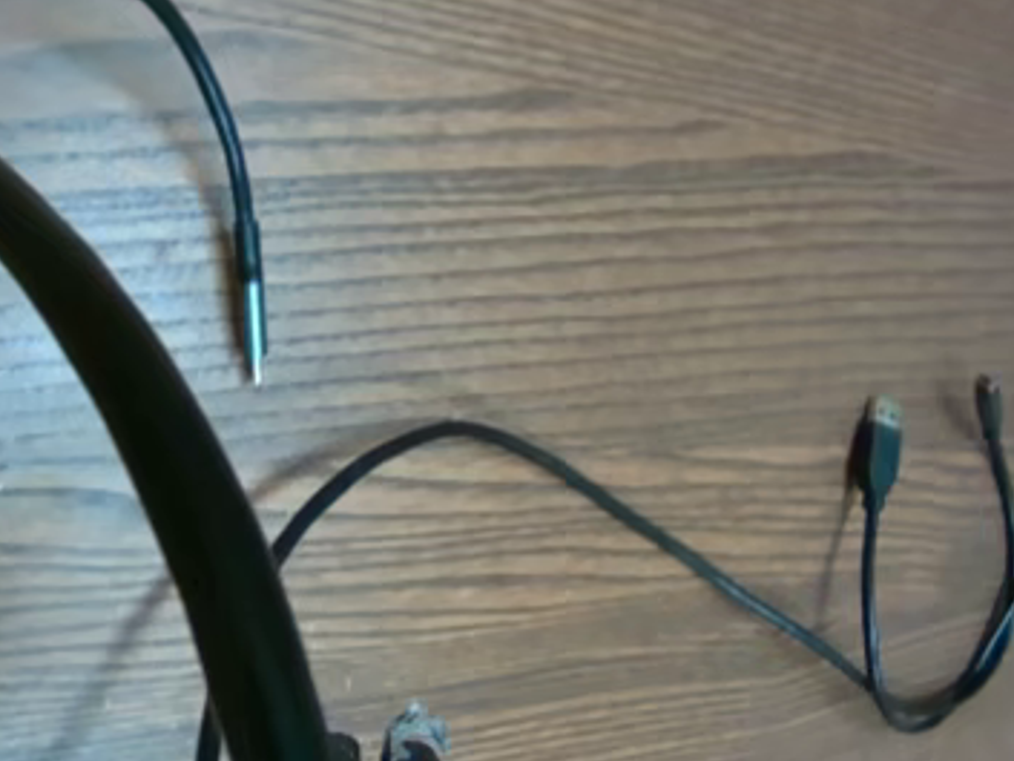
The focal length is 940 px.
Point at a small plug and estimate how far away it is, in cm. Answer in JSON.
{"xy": [877, 432], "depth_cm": 38.2}
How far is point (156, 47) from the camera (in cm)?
24.2
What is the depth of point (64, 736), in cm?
24.2
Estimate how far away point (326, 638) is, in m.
0.275
